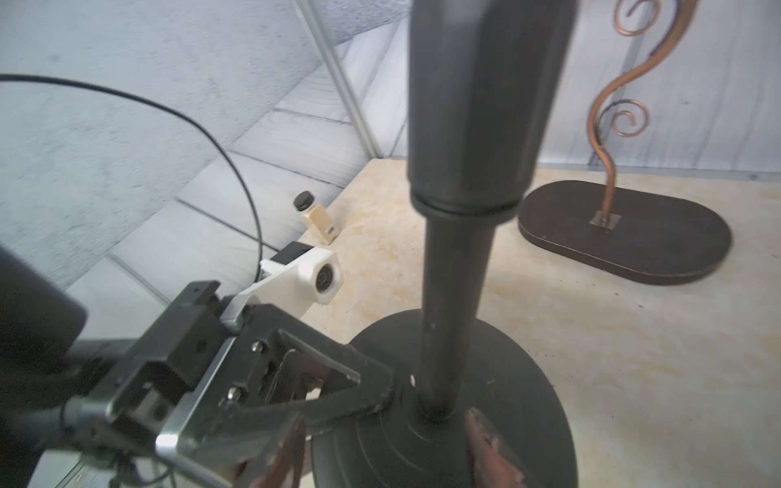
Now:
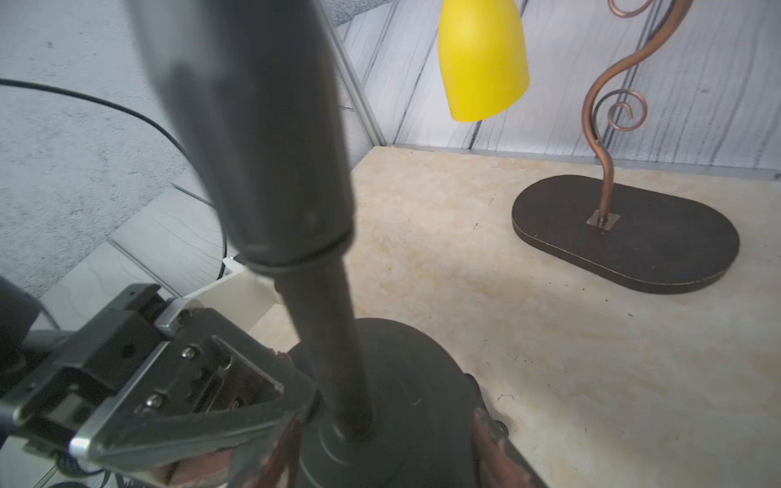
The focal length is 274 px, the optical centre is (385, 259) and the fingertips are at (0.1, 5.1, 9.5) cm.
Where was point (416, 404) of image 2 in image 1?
[490, 383]
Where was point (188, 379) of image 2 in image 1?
[260, 372]
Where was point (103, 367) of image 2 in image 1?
[183, 361]
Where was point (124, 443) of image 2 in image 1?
[216, 436]
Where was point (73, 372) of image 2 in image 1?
[154, 367]
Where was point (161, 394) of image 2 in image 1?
[239, 387]
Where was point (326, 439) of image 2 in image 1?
[412, 421]
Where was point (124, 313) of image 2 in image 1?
[195, 308]
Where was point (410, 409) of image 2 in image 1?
[487, 389]
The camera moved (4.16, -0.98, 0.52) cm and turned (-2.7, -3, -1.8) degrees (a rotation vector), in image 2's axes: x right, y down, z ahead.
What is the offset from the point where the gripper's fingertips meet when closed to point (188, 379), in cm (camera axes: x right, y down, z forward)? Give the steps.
In image 1: (260, 372)
Lens distortion: small
Without the rotation = (260, 372) rotated by (2.7, 3, 1.8) degrees = (276, 351)
Parallax in x = 276 − 188 = 88 px
Pixels from centre = 276 − 385 = -109 px
Depth = (focal length × move right − pixels from centre × move ahead) / parallax = (274 × 4.16 − (-109) × 0.52) / 88 = (1139.84 − (-56.68)) / 88 = 1196.52 / 88 = 13.6 cm
Right of the camera ≈ -9.8 cm
Down from the camera ≈ 5.5 cm
Offset = (right, down, depth) − fingertips = (-9.8, 5.5, 13.6) − (0.1, 5.1, 9.5) = (-9.9, 0.4, 4.1) cm
Between the fingers? no
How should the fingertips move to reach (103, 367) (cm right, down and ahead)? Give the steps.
In image 1: (183, 361)
Lens distortion: small
Without the rotation = (183, 361) rotated by (2.7, 3, 1.8) degrees = (204, 337)
Parallax in x = 204 − 103 = 101 px
Pixels from centre = 204 − 385 = -181 px
Depth = (focal length × move right − pixels from centre × move ahead) / parallax = (274 × 4.16 − (-181) × 0.52) / 101 = (1139.84 − (-94.12)) / 101 = 1233.96 / 101 = 12.2 cm
Right of the camera ≈ -12.6 cm
Down from the camera ≈ 4.5 cm
Offset = (right, down, depth) − fingertips = (-12.6, 4.5, 12.2) − (0.1, 5.1, 9.5) = (-12.7, -0.6, 2.7) cm
Between the fingers? no
